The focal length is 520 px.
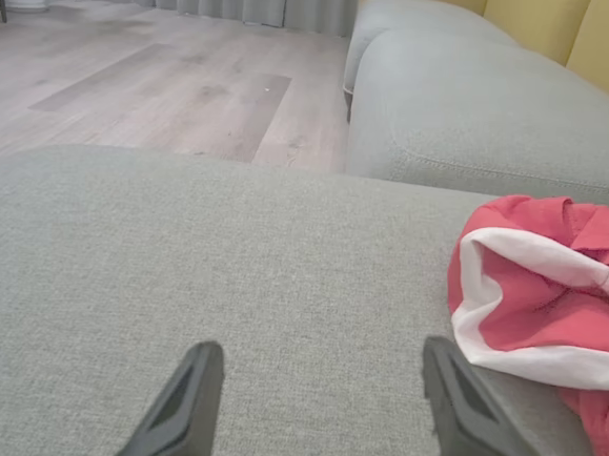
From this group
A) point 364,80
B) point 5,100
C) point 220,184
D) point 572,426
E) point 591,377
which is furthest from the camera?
point 5,100

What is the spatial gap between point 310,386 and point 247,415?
34 millimetres

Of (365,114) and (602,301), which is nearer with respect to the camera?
(602,301)

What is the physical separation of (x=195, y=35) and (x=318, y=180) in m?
2.872

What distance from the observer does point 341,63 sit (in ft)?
9.585

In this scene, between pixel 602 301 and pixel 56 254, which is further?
pixel 56 254

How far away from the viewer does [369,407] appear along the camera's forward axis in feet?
0.747

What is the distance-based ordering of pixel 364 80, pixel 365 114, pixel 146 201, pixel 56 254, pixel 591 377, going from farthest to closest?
pixel 364 80 > pixel 365 114 > pixel 146 201 > pixel 56 254 > pixel 591 377

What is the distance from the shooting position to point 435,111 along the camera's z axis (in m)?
0.807

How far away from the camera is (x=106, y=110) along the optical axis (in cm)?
174.6

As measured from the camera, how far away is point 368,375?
245 millimetres

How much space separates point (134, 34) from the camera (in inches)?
114.08

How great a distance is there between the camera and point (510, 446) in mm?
71

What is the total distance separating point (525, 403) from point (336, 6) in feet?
12.427

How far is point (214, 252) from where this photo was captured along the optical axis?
0.331 m

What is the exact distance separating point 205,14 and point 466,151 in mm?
3454

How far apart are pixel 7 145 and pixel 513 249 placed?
1481 mm

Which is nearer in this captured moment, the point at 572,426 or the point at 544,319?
the point at 572,426

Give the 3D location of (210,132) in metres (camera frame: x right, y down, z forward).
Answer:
(-0.292, -0.293, 1.688)

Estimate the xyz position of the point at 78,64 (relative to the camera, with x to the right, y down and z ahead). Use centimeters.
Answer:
(-91.3, -65.3, 221.4)

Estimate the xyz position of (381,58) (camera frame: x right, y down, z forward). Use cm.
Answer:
(18.4, -40.0, 129.5)

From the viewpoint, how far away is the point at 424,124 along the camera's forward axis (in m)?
0.769

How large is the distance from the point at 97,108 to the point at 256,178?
1.481 meters
